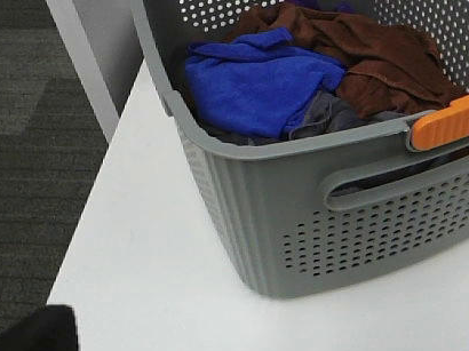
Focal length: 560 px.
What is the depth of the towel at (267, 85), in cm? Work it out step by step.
Physical size ≈ 13.8 cm
Endpoints: (194, 99), (344, 71)
Size in the image = √((344 - 194)² + (99 - 71)²) = 153 px
Distance from the camera = focal length × physical size / size in the image = 560 × 13.8 / 153 = 50.5 cm
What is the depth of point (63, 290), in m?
0.479
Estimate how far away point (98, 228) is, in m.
0.518
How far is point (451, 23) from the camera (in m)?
0.493
